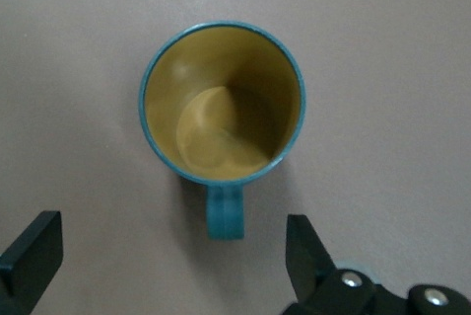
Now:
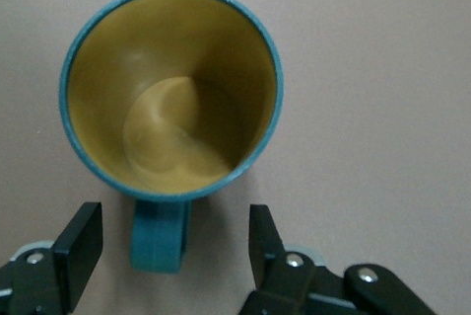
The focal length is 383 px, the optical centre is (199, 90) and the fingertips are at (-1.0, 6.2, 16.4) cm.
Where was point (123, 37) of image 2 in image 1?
[176, 64]
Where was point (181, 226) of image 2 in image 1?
[241, 203]
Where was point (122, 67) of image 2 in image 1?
[174, 86]
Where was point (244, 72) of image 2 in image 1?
[272, 80]
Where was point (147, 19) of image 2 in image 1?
[192, 51]
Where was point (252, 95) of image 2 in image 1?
[280, 97]
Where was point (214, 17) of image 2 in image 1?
[244, 41]
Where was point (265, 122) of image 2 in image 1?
[294, 118]
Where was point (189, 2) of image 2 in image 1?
[224, 32]
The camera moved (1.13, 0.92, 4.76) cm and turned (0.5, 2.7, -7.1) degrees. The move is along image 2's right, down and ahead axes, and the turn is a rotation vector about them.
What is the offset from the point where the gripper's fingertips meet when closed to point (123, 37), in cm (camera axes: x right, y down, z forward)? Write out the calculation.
Same point in image 1: (176, 64)
Lens distortion: small
Without the rotation = (176, 64) rotated by (-0.5, -2.7, 7.1) degrees = (161, 63)
Shift in x = 161 - 123 = 38 px
Pixels from centre = 161 - 199 = -38 px
Depth = (focal length * move right - pixels from centre * move ahead) / shift = (383 * 1.13 - (-38) * 4.76) / 38 = (432.79 - (-180.88)) / 38 = 613.67 / 38 = 16.1 cm
Right of the camera = (x - centre x) * depth / focal length = (123 - 199) * 16.1 / 383 = -3.2 cm
Down from the camera = (y - centre y) * depth / focal length = (37 - 90) * 16.1 / 383 = -2.2 cm
From the fingertips = (right, down, depth) - fingertips = (-3.2, -2.2, 16.1) - (-1.0, 6.2, 16.4) = (-2.2, -8.4, -0.3) cm
Is that point where the fingertips would close? no
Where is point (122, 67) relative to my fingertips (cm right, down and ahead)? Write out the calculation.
Same point in image 1: (174, 86)
Lens distortion: small
Without the rotation = (174, 86) rotated by (-0.5, -2.7, 7.1) degrees = (156, 85)
Shift in x = 156 - 122 = 34 px
Pixels from centre = 156 - 199 = -43 px
Depth = (focal length * move right - pixels from centre * move ahead) / shift = (383 * 1.13 - (-43) * 4.76) / 34 = (432.79 - (-204.68)) / 34 = 637.47 / 34 = 18.7 cm
Right of the camera = (x - centre x) * depth / focal length = (122 - 199) * 18.7 / 383 = -3.8 cm
Down from the camera = (y - centre y) * depth / focal length = (67 - 90) * 18.7 / 383 = -1.1 cm
From the fingertips = (right, down, depth) - fingertips = (-3.8, -1.1, 18.7) - (-1.0, 6.2, 16.4) = (-2.8, -7.3, 2.3) cm
Is that point where the fingertips would close? no
